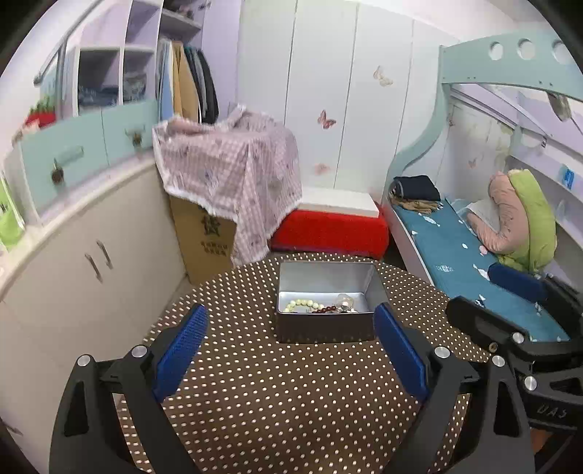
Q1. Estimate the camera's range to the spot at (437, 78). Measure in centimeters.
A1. 101.4

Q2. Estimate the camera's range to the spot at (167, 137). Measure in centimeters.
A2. 83.6

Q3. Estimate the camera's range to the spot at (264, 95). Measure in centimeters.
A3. 128.0

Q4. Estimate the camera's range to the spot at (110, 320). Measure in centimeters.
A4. 61.0

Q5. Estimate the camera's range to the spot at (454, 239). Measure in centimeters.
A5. 109.4

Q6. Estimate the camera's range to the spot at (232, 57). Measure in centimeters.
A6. 106.9

